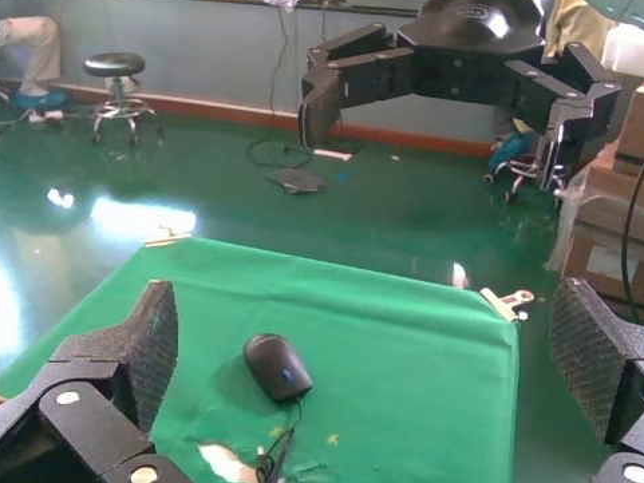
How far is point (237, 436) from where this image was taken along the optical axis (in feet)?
2.121

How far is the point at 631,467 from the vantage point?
3.31 inches

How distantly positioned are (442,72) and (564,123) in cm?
12.0

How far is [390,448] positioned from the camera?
0.637 m

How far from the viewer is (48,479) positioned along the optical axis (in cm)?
10.0

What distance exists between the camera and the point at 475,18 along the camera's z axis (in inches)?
18.54

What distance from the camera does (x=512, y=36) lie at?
459mm

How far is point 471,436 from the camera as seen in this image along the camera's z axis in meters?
0.656

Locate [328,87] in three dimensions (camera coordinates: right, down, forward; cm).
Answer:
(0.5, -10.9, 42.0)

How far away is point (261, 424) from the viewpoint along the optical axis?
26.10 inches

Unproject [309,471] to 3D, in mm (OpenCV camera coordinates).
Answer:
(-13, 245, 608)

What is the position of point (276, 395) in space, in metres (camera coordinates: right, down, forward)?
(-0.054, 0.185, 0.692)

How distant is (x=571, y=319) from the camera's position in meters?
0.143

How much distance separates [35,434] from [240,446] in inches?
22.38

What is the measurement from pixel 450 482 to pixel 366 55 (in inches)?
17.19

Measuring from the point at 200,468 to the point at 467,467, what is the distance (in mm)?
288
